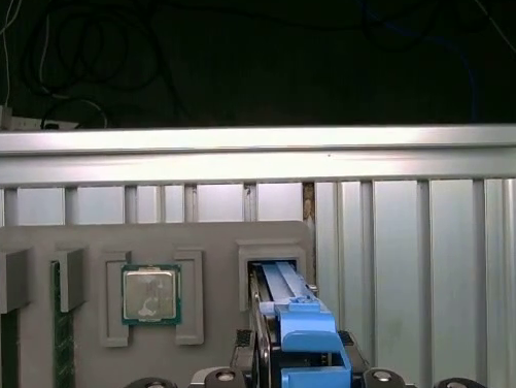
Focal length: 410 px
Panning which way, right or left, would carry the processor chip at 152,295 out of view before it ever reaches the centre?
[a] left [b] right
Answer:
b
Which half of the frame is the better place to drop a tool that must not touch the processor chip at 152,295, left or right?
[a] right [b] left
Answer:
a
